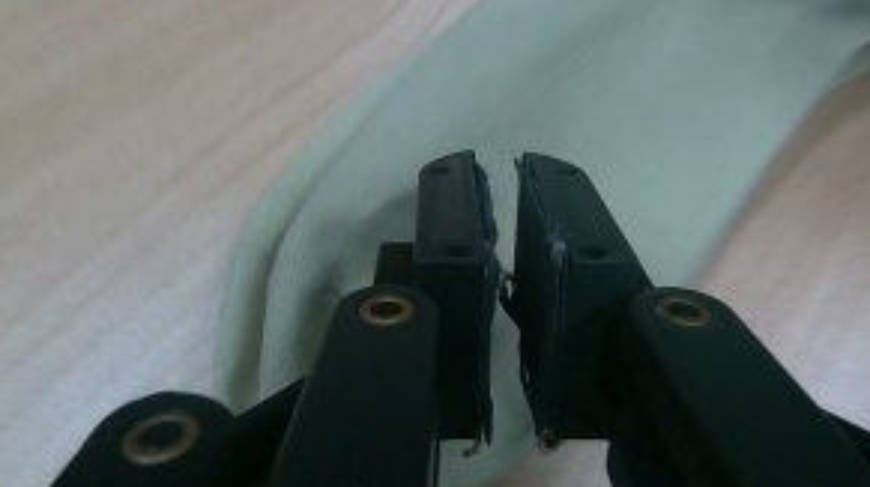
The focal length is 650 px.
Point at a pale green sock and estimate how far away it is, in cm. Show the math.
Position in the image: (680, 16)
Edges: (441, 41), (691, 277)
Apparent span = √((691 − 441)² + (277 − 41)²) = 344 px
Actual span ≈ 7.6 cm
Distance = focal length × actual span / apparent span = 650 × 7.6 / 344 = 14.4 cm
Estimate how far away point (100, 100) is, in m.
0.15
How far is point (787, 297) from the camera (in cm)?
13.1
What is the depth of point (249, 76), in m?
0.15
